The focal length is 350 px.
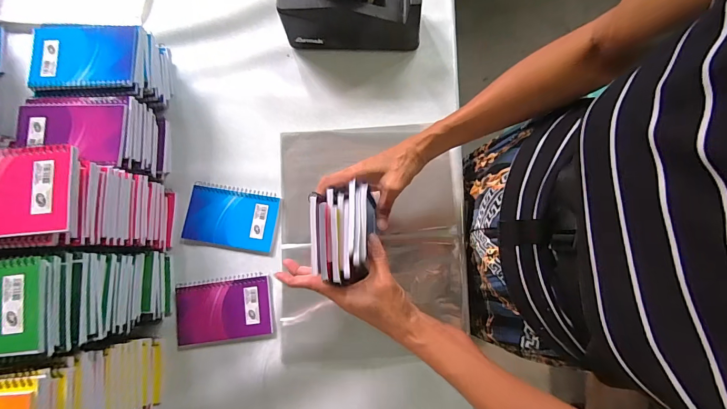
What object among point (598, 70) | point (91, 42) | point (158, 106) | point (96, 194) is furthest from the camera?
point (158, 106)

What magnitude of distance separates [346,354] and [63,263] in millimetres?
335

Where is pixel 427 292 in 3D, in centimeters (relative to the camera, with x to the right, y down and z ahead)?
(9.3, 12.7, 50.4)

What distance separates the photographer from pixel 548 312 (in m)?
0.340

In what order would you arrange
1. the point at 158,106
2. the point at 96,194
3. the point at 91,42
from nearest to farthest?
the point at 96,194
the point at 91,42
the point at 158,106

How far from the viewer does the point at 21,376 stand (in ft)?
1.011

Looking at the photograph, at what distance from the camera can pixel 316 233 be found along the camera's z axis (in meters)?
0.368

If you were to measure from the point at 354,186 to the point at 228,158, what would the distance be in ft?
0.824

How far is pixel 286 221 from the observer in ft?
1.685

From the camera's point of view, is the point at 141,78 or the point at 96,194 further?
the point at 141,78

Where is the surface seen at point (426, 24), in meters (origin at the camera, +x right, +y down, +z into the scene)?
(0.102, -0.292, 0.568)

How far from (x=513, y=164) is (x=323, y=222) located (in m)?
0.218

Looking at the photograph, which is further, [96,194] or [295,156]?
[295,156]

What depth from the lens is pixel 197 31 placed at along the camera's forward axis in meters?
0.558

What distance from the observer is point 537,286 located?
0.339 metres

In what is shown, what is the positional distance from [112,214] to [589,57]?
1.796ft

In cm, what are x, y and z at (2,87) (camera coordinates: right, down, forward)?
(-59.0, -19.1, 57.1)

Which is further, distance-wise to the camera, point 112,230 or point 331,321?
point 331,321

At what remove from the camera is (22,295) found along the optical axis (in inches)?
12.37

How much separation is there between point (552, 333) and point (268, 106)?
0.484 metres

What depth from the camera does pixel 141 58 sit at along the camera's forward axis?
476 millimetres

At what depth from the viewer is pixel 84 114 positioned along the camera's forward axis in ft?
1.465

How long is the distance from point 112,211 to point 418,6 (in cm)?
46.6
